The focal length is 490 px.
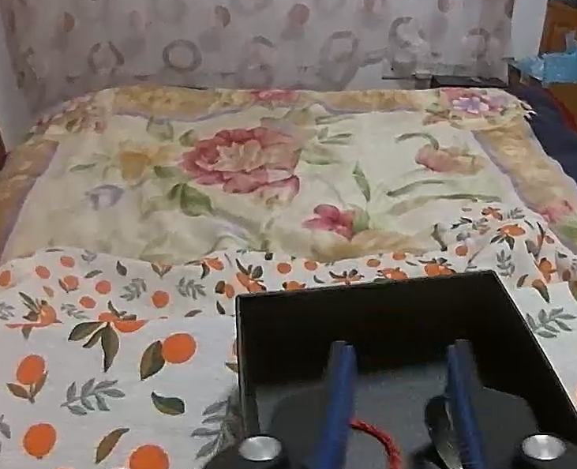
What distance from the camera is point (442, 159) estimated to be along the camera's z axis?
3.335ft

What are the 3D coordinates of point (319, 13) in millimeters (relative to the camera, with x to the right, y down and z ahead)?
(91, -893, 1836)

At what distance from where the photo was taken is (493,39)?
73.96 inches

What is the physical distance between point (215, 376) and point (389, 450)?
0.329 feet

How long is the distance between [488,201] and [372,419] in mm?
746

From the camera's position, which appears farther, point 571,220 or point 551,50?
point 551,50

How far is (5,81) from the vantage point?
1844 millimetres

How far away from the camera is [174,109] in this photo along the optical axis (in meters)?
1.22

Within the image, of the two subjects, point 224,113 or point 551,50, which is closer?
point 224,113

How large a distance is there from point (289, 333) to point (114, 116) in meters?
1.07

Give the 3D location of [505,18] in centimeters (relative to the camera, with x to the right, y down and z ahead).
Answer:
(90.5, -96.1, 182.1)

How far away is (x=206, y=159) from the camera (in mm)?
1040

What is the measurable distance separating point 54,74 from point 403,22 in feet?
4.99

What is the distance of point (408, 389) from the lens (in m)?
0.24

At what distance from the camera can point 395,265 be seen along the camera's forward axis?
70.3 cm

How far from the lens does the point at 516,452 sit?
0.07 m

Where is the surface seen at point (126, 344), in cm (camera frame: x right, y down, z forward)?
(-9.9, 6.4, 27.5)

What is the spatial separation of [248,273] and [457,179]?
505mm

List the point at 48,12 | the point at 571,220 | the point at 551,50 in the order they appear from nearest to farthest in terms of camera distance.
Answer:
the point at 571,220, the point at 48,12, the point at 551,50

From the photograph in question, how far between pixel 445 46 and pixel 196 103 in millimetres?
1219

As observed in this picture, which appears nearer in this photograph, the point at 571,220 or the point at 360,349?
the point at 360,349

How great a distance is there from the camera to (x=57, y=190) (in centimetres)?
87.9

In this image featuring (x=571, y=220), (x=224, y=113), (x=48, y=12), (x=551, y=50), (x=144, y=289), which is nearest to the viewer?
(x=144, y=289)
